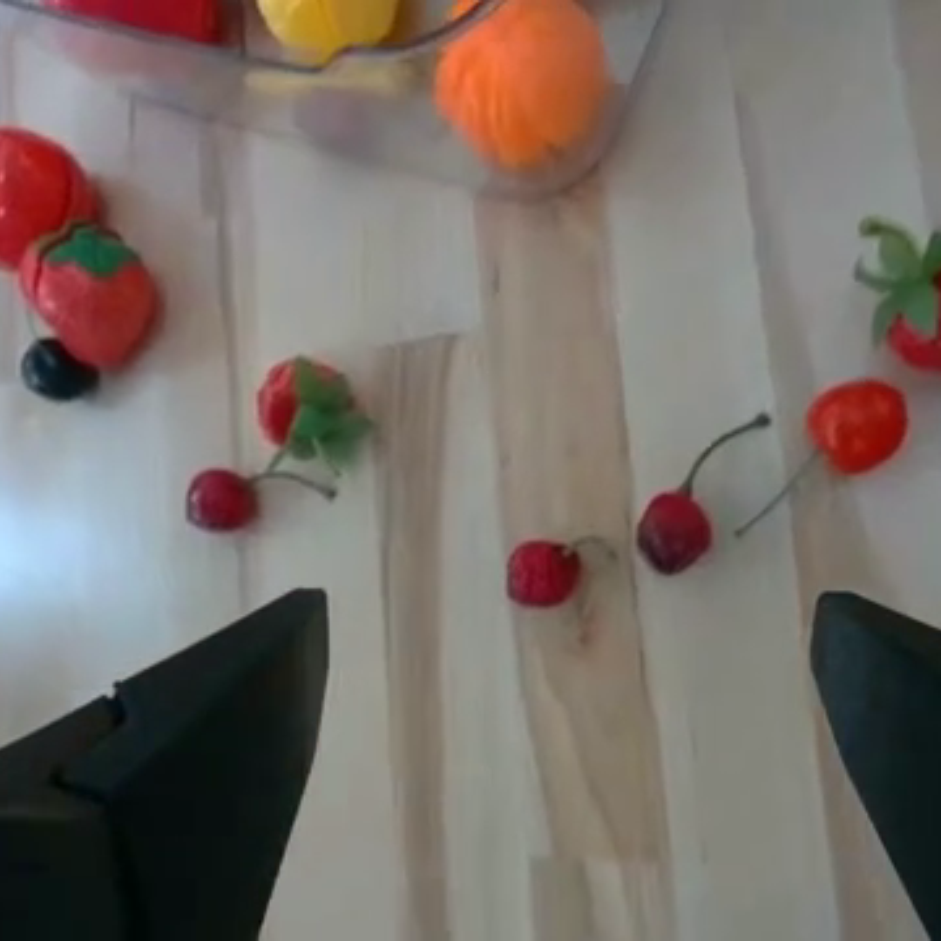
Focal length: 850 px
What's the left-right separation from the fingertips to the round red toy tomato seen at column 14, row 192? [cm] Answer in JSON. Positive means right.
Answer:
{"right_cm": -18.8}
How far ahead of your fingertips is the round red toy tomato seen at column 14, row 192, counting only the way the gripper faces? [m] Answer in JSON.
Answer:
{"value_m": 0.229}
